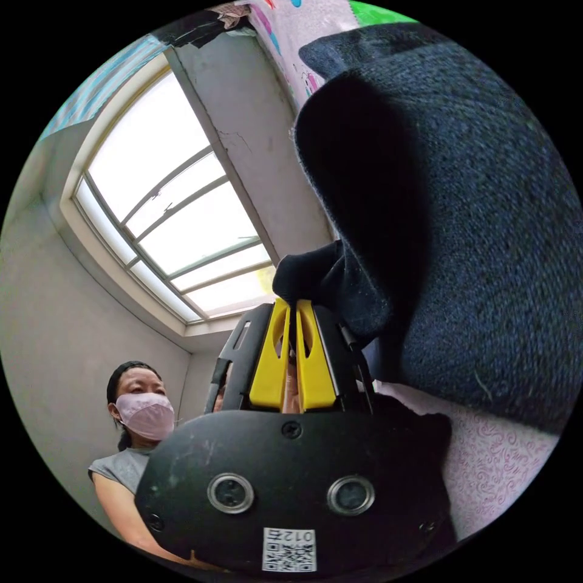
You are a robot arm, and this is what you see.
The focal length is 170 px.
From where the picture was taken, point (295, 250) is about 1385 mm away.
